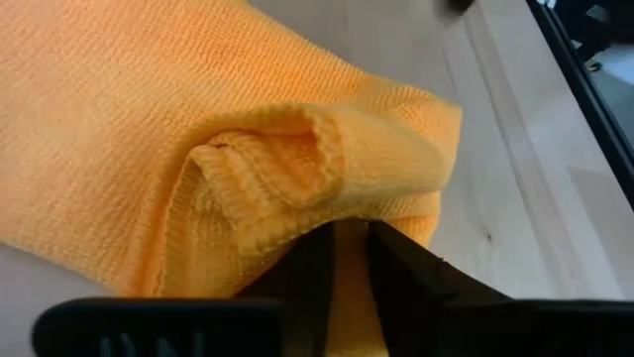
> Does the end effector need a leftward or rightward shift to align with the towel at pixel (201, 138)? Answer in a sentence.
In this image, the towel sits on the gripper's left.
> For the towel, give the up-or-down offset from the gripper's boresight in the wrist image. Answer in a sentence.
Seen from the wrist camera, the towel sits off the gripper axis vertically, at 3.5 cm up.
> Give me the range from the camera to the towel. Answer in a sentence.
Judging by eye, the towel is 9.7 cm from the camera.
